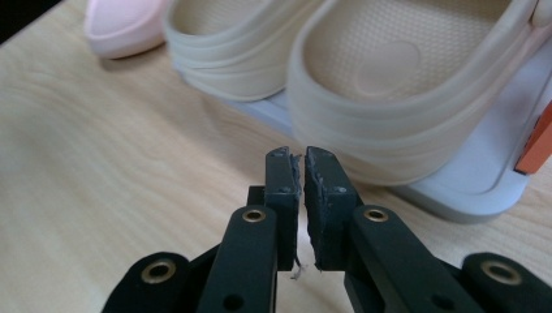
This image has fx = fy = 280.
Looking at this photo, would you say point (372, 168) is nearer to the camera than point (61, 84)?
Yes.
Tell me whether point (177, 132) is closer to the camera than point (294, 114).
No.
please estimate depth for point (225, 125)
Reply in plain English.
Measured from the camera, point (225, 125) is 0.194 m away.
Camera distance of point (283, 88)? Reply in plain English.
Judging by eye, point (283, 88) is 0.180 m from the camera.
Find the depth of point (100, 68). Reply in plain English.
Judging by eye, point (100, 68) is 0.265 m from the camera.
